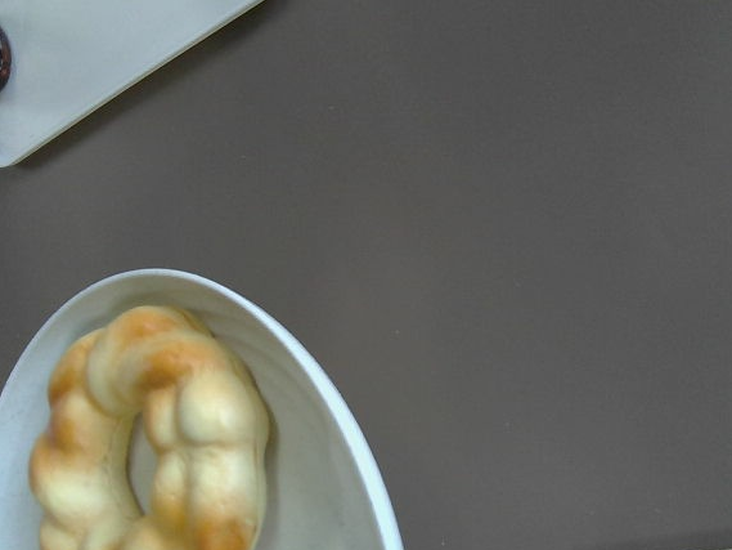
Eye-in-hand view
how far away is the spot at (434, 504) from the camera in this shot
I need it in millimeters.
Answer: 384 millimeters
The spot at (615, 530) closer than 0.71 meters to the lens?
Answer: Yes
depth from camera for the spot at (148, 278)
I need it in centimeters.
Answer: 20.3 centimeters
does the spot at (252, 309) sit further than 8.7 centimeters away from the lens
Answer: Yes
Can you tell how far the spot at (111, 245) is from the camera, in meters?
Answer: 0.443 meters
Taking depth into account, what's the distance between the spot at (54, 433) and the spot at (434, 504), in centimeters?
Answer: 25.7 centimeters
